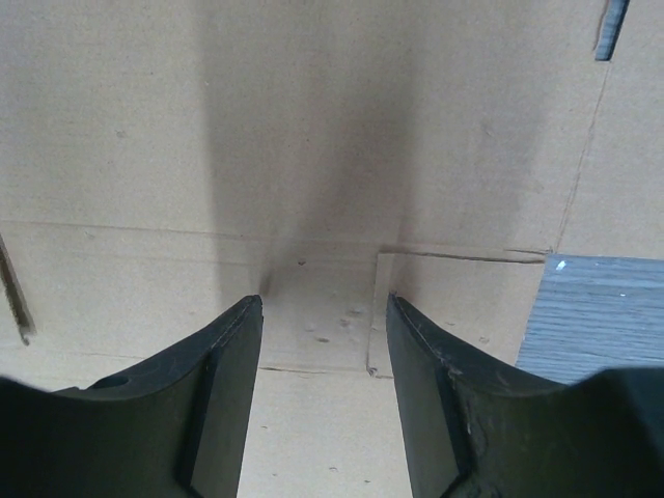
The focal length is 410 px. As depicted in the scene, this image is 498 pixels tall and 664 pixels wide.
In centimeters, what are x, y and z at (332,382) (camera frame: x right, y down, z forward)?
(0.3, 5.4, 17.1)

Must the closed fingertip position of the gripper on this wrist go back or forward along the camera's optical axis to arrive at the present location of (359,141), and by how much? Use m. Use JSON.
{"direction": "back", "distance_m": 0.021}

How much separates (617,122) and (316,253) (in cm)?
10.2

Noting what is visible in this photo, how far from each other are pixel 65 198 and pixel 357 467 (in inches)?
6.67

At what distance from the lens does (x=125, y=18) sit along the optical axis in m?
0.119

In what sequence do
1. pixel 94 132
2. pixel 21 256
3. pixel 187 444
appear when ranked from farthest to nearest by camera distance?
pixel 21 256 → pixel 94 132 → pixel 187 444

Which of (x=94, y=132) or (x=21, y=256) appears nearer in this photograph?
(x=94, y=132)

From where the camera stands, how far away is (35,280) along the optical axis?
0.527 feet

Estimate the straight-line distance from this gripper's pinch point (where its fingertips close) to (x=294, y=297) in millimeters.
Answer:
11

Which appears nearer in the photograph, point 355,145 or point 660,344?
point 355,145

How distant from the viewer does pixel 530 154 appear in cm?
12.6

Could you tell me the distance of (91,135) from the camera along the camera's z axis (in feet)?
0.439

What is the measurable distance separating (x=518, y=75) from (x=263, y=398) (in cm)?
15.5

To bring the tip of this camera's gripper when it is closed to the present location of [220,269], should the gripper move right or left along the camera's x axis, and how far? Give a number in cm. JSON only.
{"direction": "left", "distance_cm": 3.7}

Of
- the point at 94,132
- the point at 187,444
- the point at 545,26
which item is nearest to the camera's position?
the point at 187,444

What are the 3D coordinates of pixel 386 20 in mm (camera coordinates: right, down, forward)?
(17, -66, 114)

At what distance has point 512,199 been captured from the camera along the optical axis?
5.23 inches

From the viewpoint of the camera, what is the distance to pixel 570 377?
0.161m

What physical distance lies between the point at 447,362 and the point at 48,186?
145 millimetres

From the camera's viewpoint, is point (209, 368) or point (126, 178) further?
point (126, 178)

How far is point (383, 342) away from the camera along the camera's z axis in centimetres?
16.1

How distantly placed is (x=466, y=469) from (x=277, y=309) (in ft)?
0.332

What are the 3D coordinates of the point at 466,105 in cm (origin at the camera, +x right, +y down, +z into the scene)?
(4.2, -4.5, 12.2)

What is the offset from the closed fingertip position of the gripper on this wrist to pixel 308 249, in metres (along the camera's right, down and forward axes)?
(-0.004, -0.019, -0.004)

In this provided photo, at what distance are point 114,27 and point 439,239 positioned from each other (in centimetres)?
12.1

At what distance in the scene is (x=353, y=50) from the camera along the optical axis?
118mm

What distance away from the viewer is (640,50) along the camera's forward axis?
0.112m
